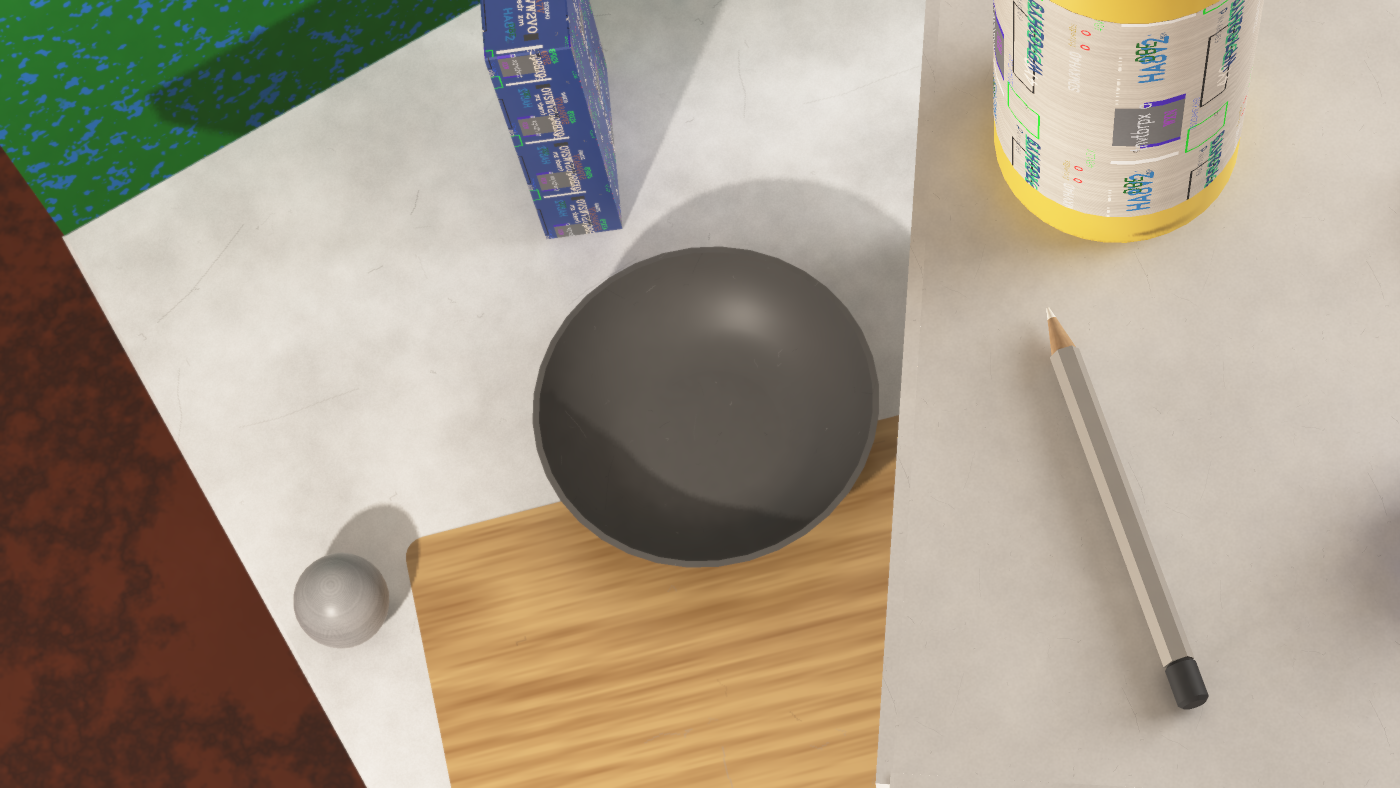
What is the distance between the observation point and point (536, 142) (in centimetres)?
122.9

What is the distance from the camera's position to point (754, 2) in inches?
53.49

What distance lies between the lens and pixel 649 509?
1.248 metres

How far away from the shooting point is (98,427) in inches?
81.09

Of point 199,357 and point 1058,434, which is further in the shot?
point 199,357

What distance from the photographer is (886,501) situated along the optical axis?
1245mm

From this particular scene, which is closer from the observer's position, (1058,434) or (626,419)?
(1058,434)

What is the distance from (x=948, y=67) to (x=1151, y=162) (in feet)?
0.281

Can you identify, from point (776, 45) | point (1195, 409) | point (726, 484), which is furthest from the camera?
point (776, 45)

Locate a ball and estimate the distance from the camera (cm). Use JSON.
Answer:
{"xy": [341, 600], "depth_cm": 120.9}

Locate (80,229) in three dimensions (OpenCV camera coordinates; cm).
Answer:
(-30.9, -8.2, 134.7)

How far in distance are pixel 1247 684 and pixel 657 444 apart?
2.056 feet

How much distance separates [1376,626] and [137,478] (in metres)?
1.500

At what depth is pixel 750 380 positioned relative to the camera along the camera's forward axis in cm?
127.2

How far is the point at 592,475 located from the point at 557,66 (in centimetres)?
19.7

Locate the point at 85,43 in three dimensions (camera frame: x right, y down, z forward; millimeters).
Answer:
(-327, -187, 1435)

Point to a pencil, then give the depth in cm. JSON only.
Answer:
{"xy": [1126, 520], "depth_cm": 67.0}

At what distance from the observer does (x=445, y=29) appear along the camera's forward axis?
1.371 m

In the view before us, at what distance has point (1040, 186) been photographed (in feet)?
2.285
